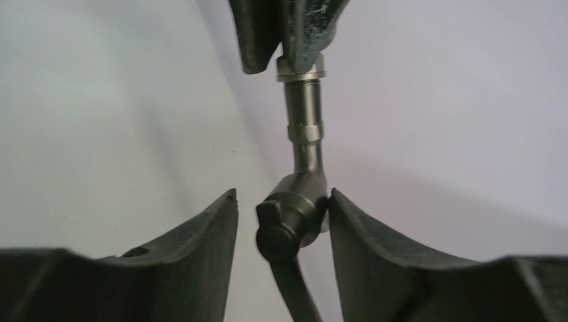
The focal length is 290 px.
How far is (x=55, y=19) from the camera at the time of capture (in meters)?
0.38

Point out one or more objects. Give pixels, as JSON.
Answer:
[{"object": "lever", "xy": [293, 295]}]

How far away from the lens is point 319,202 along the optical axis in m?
0.13

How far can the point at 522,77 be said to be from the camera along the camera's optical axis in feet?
1.89

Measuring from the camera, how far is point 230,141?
2.205ft

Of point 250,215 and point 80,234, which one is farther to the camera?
point 250,215

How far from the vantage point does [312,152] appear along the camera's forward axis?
0.476 ft

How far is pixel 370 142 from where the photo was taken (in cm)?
70.3

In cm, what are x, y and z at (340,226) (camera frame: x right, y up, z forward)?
(2.1, -2.6, 11.4)

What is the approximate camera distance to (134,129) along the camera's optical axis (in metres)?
0.43

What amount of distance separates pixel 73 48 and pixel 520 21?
2.557 ft

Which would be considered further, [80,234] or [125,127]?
[125,127]

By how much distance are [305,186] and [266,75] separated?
0.67 m

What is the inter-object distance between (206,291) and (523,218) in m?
0.76

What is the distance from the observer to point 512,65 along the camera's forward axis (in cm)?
57.8

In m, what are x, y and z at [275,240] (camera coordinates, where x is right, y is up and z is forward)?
(-0.004, -0.032, 0.115)

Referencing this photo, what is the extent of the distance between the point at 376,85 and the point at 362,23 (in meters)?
0.15

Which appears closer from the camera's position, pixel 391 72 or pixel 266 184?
pixel 391 72
